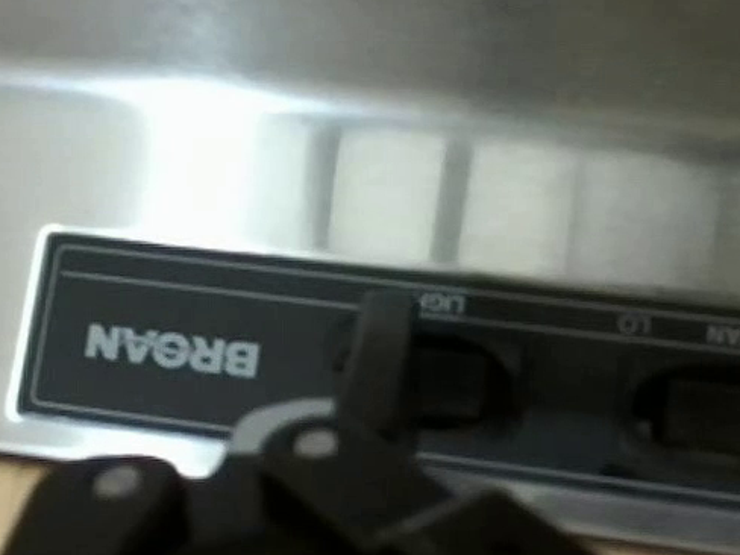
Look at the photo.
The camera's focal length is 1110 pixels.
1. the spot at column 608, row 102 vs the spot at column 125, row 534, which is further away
My answer is the spot at column 608, row 102.
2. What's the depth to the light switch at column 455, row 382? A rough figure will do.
I'd say 7 inches.
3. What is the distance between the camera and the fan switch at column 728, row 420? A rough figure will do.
About 6 inches.
